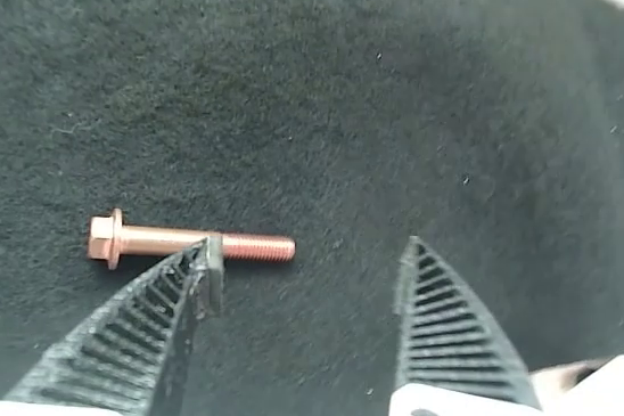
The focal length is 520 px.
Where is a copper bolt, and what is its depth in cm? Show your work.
Location: (112, 241)
Edge pixels: (89, 238), (289, 238)
Size in pixels = 289 - 89 = 200 px
Physical size ≈ 7.4 cm
Distance = focal length × physical size / size in pixels = 520 × 7.4 / 200 = 19.2 cm
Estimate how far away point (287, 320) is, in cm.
19.8
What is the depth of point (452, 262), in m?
0.23
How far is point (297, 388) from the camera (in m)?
0.20
